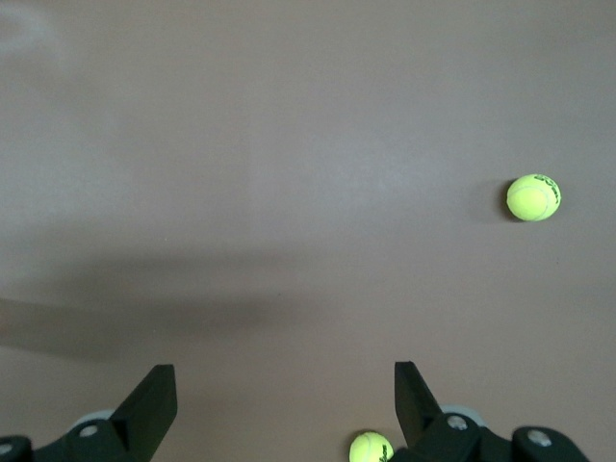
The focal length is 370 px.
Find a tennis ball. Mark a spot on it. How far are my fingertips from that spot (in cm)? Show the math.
Where the fingertips would meet: pixel (285, 368), depth ≈ 16.4 cm
Tennis ball: pixel (533, 196), depth ≈ 50.6 cm
Forward = object depth - fingertip depth = 50.6 - 16.4 = 34.2 cm
Right of the fingertips ≈ 31.7 cm
Down from the fingertips ≈ -10.9 cm
Distance = √(forward² + right² + down²) = √(34.2² + 31.7² + (-10.9)²) = 47.9 cm
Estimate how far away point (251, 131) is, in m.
0.560
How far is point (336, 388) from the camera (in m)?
0.590
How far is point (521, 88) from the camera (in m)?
0.548
